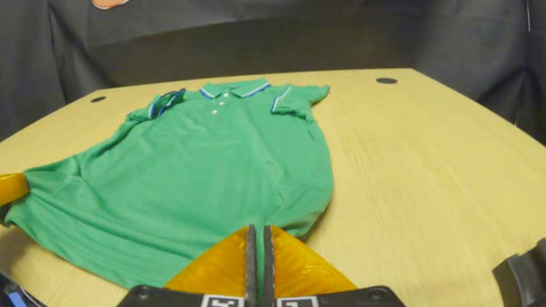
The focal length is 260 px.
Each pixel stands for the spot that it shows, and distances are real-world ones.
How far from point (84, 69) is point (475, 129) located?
1248 millimetres

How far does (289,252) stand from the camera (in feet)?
0.40

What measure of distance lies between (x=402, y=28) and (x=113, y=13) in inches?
38.07

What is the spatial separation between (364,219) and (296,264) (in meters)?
0.14

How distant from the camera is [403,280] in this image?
15.5 cm

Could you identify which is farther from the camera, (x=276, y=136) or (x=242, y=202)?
(x=276, y=136)

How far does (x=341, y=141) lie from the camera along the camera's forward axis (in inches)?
13.97

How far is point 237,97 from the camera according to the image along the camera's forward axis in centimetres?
54.0

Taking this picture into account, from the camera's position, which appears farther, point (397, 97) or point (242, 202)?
point (397, 97)

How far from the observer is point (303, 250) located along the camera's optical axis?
4.82 inches

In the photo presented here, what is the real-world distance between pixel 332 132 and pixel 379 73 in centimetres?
40.4

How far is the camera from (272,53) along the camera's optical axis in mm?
683

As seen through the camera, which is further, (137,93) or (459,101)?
(137,93)

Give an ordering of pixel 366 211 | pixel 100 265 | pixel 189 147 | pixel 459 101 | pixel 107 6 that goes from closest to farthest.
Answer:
pixel 100 265, pixel 366 211, pixel 189 147, pixel 459 101, pixel 107 6

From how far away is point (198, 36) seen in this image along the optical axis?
2.176ft

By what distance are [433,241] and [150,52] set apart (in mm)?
886

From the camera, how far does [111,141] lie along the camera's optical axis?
378 mm

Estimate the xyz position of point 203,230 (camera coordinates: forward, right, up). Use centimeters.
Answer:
(22.3, -6.4, -8.3)

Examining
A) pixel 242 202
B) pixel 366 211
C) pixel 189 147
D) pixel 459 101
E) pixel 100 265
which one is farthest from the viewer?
pixel 459 101

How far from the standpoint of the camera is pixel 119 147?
37.5 centimetres

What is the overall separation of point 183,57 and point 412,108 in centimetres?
66.9

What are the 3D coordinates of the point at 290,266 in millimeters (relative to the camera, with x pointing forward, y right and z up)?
(108, 9, -61)

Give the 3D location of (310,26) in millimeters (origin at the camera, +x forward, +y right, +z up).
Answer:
(612, 106, 391)
